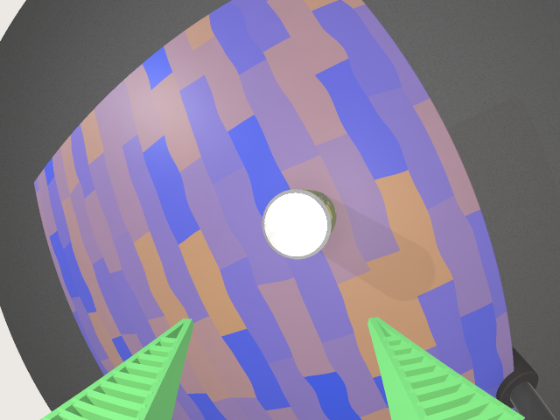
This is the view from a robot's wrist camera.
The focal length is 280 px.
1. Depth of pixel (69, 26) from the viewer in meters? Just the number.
1.532
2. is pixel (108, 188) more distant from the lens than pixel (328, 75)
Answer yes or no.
Yes.
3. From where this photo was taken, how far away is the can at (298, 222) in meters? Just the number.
0.282
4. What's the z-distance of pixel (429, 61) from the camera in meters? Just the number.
0.944
